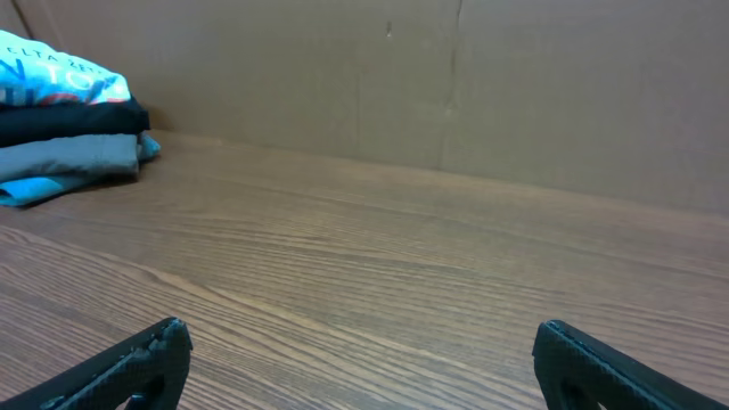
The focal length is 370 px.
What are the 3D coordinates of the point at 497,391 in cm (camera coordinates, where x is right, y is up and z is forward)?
(10.2, -14.1, 27.5)

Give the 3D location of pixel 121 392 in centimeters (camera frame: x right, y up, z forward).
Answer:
(-4.5, -3.6, 6.9)

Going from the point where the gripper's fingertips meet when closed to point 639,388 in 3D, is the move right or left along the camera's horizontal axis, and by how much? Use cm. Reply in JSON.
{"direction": "right", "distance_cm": 4.6}

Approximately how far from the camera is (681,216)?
0.50m

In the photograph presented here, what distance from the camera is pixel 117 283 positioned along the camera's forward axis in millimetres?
377

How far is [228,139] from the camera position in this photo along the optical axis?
2.486ft

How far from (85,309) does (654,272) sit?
583 mm

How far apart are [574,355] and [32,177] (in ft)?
2.21

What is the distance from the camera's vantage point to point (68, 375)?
0.06 meters

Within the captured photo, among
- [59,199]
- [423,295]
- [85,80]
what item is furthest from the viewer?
[85,80]

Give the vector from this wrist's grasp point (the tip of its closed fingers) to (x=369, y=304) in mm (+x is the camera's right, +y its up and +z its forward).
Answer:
(8, -62, 259)

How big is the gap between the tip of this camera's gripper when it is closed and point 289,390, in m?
0.22

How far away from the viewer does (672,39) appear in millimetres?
449

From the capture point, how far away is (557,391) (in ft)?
0.28

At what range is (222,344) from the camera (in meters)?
0.31

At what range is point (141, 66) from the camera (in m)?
0.75

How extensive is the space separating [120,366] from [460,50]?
56.4 centimetres

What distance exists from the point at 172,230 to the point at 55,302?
13.9cm

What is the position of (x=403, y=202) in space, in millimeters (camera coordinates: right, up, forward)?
(61, 2, 532)

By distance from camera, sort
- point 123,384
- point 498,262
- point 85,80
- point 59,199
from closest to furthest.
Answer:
point 123,384 → point 498,262 → point 59,199 → point 85,80

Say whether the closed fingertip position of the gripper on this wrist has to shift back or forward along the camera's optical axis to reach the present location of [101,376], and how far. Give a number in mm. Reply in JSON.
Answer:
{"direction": "back", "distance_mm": 31}

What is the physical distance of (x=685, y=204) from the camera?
20.72 inches

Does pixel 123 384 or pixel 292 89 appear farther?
pixel 292 89

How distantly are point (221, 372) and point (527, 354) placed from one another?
0.814ft

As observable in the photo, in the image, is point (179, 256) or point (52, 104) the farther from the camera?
point (52, 104)

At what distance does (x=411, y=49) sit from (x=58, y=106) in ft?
1.76

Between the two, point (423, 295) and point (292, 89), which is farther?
point (292, 89)
